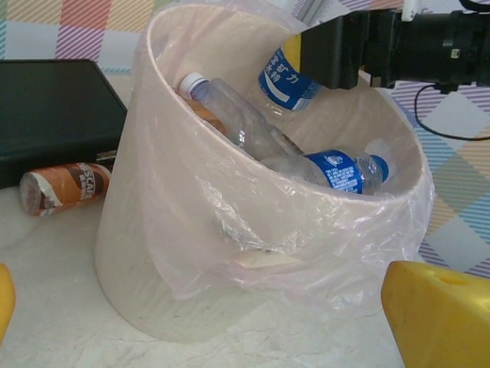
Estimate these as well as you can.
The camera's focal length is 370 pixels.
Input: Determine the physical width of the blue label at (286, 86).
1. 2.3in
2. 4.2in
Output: 1
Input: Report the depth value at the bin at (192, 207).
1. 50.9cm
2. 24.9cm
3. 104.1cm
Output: 2
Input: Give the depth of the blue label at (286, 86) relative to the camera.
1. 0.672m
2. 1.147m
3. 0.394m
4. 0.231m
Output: 3
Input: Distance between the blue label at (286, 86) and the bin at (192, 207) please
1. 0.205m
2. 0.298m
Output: 1
